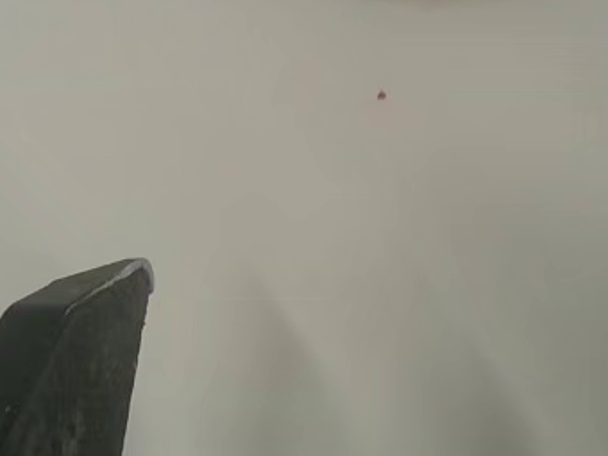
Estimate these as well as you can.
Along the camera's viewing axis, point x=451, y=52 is 17 cm out.
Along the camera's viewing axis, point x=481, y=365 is 14 cm out.
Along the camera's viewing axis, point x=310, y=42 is 18 cm out.
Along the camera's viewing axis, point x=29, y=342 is 7 cm out.
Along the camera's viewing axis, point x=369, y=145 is 16 cm out.
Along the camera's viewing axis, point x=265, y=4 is 18 cm out.
